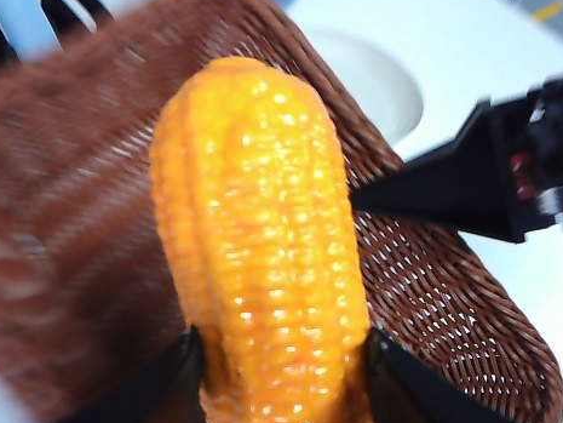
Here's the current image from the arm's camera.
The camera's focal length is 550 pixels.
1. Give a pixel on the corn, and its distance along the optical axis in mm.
(263, 270), 117 mm
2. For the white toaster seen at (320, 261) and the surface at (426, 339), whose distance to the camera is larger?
No white toaster visible.
